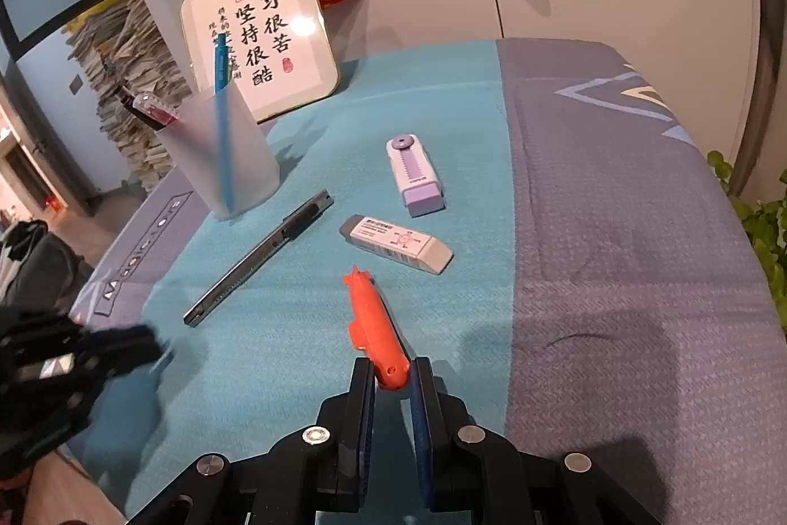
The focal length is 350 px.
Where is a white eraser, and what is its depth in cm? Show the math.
Pixel: (396, 244)
Endpoints: (390, 259), (401, 226)
Apparent size = sqrt((401 - 390)^2 + (259 - 226)^2) = 35 px
Actual size: about 1.9 cm
Depth = focal length * actual size / apparent size = 350 * 1.9 / 35 = 19.0 cm
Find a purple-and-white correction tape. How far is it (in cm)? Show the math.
Pixel: (414, 168)
Endpoints: (395, 182), (433, 168)
Apparent size = sqrt((433 - 395)^2 + (182 - 168)^2) = 40 px
Actual size: about 2.4 cm
Depth = focal length * actual size / apparent size = 350 * 2.4 / 40 = 21.0 cm
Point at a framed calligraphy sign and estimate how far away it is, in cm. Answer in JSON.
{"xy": [263, 31], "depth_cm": 33.5}
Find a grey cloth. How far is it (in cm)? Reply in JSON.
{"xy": [647, 241], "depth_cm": 14.2}
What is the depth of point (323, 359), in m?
0.15
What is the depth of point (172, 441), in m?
0.14
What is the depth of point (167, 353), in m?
0.18
